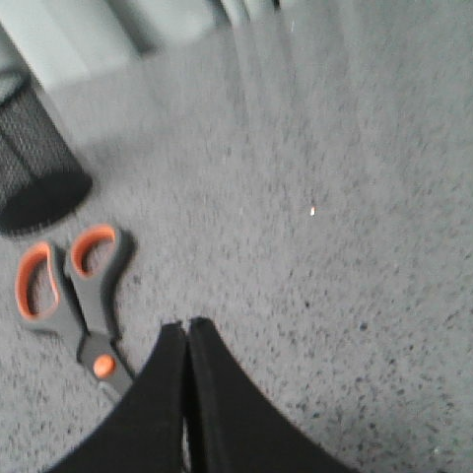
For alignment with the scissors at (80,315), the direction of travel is left.
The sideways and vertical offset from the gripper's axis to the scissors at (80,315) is 6 cm left and 7 cm down.
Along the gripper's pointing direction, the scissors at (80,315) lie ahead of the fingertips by 13 cm.
